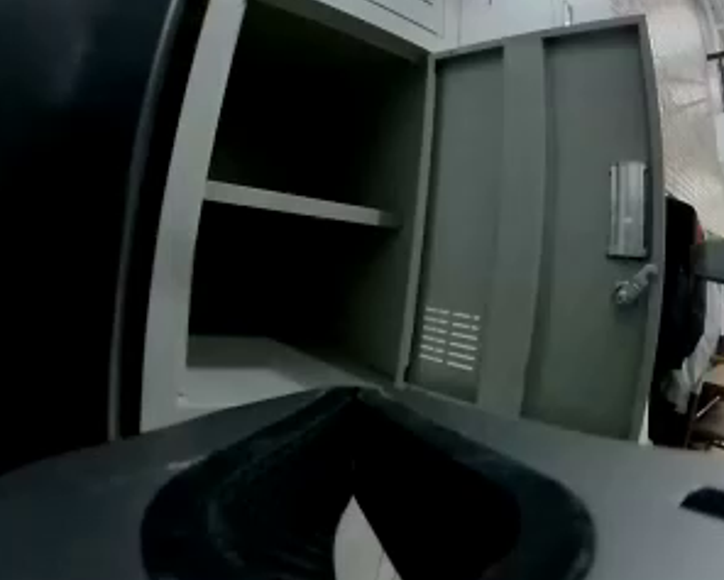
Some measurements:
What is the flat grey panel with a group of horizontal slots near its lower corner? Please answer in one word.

Door

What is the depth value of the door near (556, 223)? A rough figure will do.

The camera depth at the door near (556, 223) is 13 in.

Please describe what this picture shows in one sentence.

The picture shows an open grey metal locker with a shelf and an empty-looking, shadowed interior, viewed from behind a dark gripper.

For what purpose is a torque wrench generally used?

Tightening fasteners to a specified torque.

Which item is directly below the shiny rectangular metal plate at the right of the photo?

A small metal latch.

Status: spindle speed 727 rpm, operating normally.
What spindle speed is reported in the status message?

The reported spindle speed is 727 rpm.

